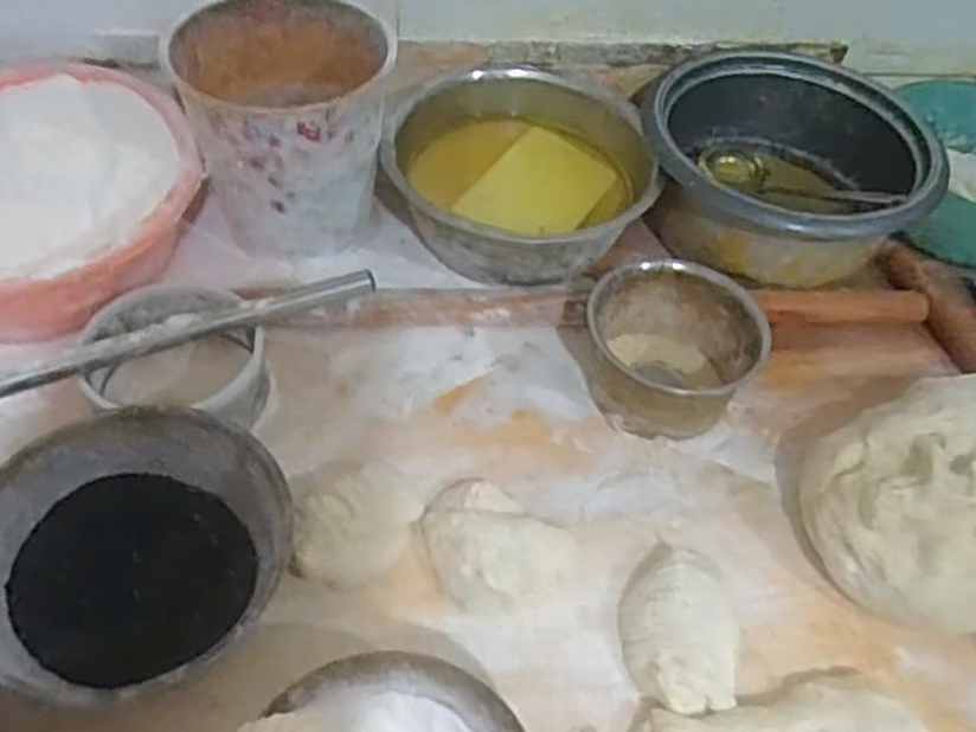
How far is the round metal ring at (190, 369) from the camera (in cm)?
64.2
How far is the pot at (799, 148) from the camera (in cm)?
78.3
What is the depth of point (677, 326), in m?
0.631
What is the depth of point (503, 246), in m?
0.723
